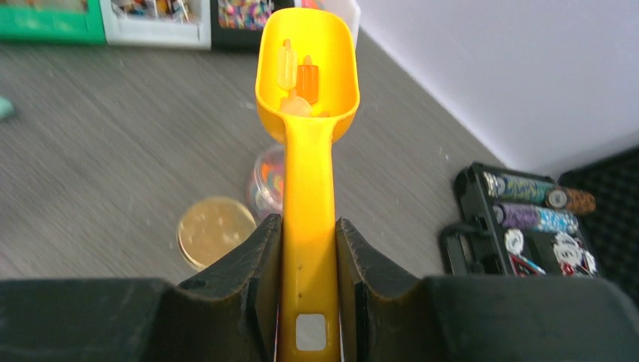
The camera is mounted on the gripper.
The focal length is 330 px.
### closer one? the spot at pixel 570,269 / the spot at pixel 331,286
The spot at pixel 331,286.

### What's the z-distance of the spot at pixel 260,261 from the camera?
Approximately 91 millimeters.

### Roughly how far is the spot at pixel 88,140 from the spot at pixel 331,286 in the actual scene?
Approximately 348 millimeters.

